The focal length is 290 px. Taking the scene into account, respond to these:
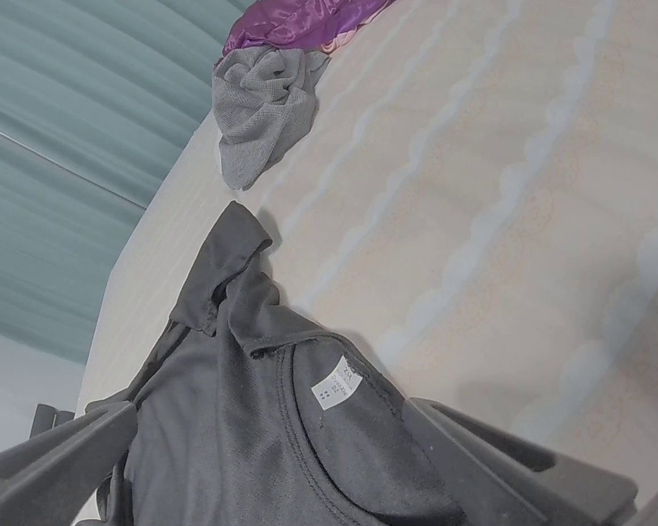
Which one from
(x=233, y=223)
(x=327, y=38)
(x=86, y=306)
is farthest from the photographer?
(x=86, y=306)

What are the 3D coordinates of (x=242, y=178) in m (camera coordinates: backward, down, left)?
(-0.369, -0.114, 0.112)

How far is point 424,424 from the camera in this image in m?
0.086

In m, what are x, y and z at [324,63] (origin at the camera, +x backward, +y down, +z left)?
(-0.385, -0.291, -0.005)

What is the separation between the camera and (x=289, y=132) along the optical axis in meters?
0.325

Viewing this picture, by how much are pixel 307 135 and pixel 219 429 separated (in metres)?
0.307

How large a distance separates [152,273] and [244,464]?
1.789 ft

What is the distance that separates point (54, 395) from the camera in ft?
5.028

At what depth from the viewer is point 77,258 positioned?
4.696ft

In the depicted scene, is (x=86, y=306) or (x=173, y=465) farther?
(x=86, y=306)

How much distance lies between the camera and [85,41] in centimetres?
86.3

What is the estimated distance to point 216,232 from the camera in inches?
11.43

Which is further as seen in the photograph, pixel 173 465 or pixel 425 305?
pixel 173 465

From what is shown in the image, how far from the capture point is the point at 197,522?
161mm

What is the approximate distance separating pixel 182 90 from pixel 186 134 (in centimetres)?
23.7

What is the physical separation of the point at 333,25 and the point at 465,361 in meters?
0.466

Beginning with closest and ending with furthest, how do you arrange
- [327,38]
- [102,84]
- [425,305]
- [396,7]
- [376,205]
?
[425,305] < [376,205] < [396,7] < [327,38] < [102,84]

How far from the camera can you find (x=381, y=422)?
0.141 metres

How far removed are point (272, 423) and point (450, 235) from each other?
6.18 inches

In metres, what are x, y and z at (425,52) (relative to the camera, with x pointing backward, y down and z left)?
(-0.242, -0.195, -0.100)

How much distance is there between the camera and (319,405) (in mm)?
165

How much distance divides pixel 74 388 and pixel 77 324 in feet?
1.971
